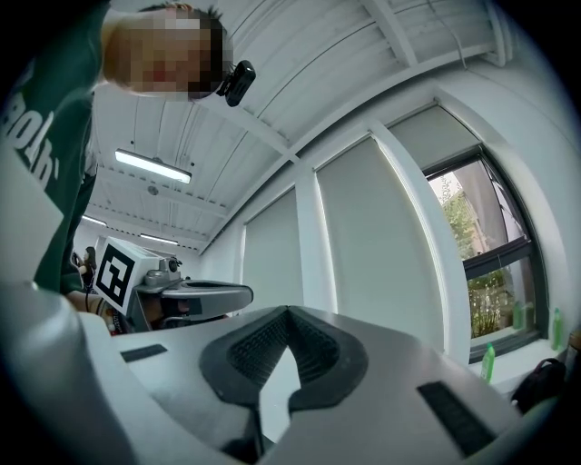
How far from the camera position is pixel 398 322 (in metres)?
0.64

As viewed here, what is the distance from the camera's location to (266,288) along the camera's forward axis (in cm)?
158.6

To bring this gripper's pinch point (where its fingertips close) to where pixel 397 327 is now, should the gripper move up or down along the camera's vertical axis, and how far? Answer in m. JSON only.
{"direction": "down", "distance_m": 0.513}

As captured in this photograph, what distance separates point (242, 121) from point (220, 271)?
2.50m

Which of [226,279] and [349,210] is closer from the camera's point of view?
[349,210]

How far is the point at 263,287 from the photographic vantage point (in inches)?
63.98

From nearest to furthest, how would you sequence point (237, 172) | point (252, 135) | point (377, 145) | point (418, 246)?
point (418, 246) < point (377, 145) < point (252, 135) < point (237, 172)

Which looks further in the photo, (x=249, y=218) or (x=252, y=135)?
(x=249, y=218)

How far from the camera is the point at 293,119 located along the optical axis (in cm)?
118.6

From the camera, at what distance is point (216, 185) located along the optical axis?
1952 mm

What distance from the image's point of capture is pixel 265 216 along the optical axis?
2.02m

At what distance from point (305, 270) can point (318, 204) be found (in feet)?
2.00

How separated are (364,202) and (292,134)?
1098 millimetres

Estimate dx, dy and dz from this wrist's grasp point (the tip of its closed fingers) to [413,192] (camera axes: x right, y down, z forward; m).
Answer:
(0.725, -0.306, 0.539)

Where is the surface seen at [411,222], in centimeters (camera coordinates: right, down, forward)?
(76.5, -8.0, 72.3)

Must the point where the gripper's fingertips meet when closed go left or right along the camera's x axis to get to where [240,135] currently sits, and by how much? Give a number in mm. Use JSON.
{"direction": "left", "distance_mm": 590}

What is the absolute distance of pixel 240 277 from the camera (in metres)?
2.04

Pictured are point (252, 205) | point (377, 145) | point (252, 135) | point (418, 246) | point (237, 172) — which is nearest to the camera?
point (418, 246)

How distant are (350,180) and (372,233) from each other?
546 mm

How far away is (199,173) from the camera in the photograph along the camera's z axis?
1675 millimetres

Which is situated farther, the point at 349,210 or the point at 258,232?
the point at 258,232

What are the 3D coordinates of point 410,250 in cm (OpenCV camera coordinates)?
(73.1, 9.2, 69.8)

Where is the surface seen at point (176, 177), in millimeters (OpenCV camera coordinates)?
(-1408, -702, 1302)

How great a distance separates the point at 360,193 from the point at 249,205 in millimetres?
1786

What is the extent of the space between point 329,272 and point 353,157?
1.09 meters

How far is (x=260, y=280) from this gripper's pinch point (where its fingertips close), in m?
1.74

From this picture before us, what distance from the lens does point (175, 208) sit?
2276 millimetres
